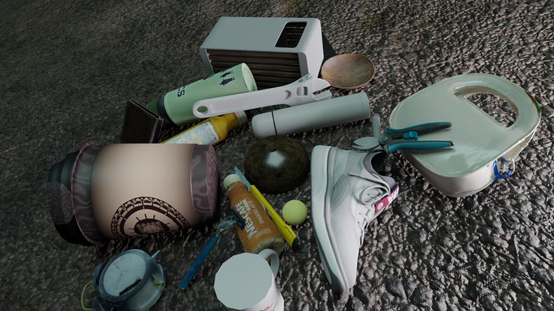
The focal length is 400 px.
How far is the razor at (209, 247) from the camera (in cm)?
59.3
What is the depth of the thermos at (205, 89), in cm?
81.8
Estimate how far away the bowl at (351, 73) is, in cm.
85.3
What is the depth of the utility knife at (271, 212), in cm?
66.0
